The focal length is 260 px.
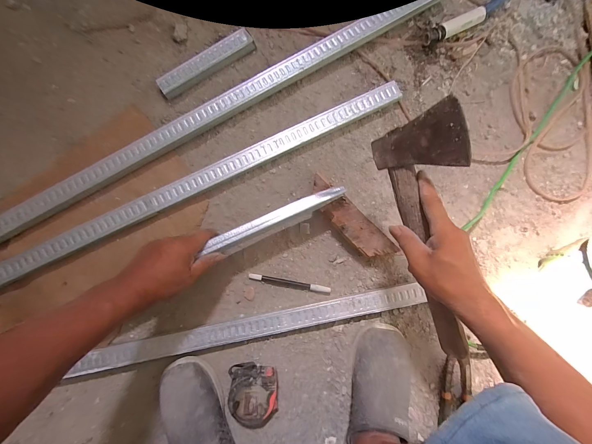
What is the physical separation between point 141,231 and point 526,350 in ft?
1.801

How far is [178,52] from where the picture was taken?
19.06 inches

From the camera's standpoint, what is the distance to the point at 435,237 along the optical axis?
1.001 ft

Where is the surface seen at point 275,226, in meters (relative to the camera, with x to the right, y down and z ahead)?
(-0.037, 0.009, 0.481)

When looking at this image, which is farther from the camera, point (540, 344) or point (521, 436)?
point (540, 344)

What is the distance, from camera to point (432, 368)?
1.559ft

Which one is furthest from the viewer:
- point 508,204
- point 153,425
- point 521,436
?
point 508,204

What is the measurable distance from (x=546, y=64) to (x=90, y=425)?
1.068 m

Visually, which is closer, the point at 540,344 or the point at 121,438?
the point at 540,344

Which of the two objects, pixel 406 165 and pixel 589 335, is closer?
pixel 406 165

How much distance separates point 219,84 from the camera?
1.581 ft

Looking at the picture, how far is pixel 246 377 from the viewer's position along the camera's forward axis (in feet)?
1.404

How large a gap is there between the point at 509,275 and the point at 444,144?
0.367 m

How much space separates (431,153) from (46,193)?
57.8cm

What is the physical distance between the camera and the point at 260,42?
19.26 inches

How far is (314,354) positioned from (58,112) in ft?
2.031

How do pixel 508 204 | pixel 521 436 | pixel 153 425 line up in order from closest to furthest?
1. pixel 521 436
2. pixel 153 425
3. pixel 508 204

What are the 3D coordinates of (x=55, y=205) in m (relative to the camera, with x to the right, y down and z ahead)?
(-0.403, -0.028, 0.443)

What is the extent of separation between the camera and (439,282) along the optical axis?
11.58 inches

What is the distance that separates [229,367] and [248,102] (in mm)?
460

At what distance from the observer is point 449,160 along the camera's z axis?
0.926ft

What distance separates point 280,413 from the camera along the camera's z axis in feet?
1.518

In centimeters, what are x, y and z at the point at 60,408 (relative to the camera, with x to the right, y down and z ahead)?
(-40.2, 31.7, 45.0)
